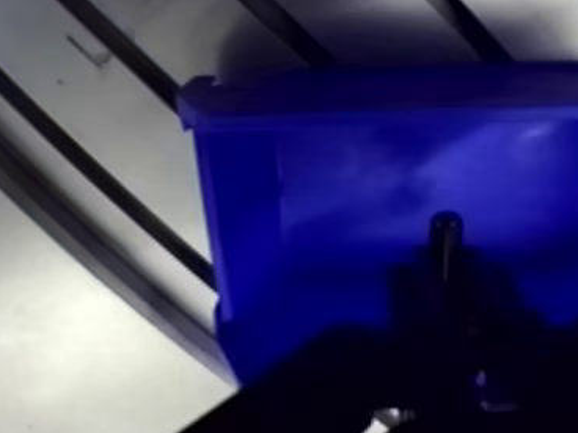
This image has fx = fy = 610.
how far is the spot at (396, 225) from the blue bin located at (305, 225) in real life
(in cm)
Answer: Approx. 3.7 centimetres
Looking at this photo, would you say the spot at (38, 430) is nearer to the camera than the spot at (468, 190)?
Answer: No
Report the depth value at the spot at (396, 225). (in cm)
Answer: Approx. 24.6 centimetres
Please report the distance between the lens and the spot at (384, 160). (in cm)
Answer: Approx. 23.5 centimetres
